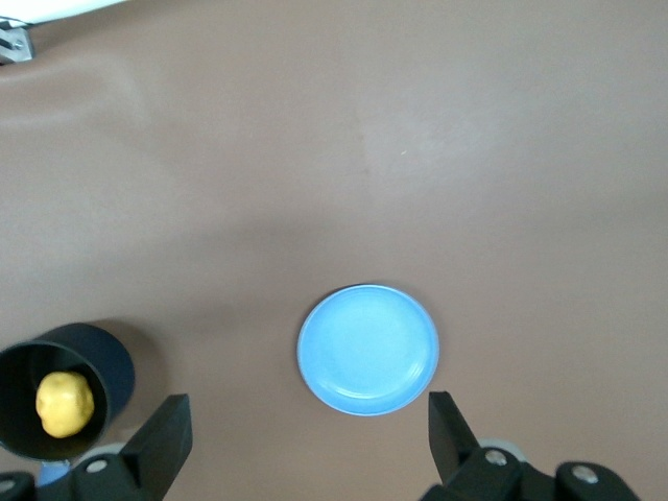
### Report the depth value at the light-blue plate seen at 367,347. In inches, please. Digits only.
23.0

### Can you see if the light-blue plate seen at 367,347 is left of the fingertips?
no

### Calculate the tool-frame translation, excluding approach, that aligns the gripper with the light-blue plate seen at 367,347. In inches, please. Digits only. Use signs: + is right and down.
(2.4, 5.0)

